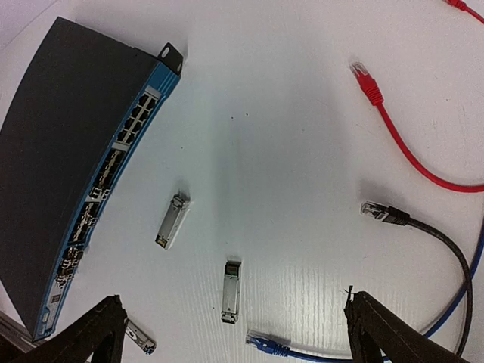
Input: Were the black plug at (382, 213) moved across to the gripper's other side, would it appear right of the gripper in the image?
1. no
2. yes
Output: 1.
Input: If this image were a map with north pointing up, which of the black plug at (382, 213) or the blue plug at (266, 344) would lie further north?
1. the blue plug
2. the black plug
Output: 2.
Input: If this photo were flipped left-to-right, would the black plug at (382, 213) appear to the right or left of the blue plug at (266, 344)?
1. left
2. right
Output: 1.
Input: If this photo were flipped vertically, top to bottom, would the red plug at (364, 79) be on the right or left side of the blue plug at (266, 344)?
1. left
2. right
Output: 2.
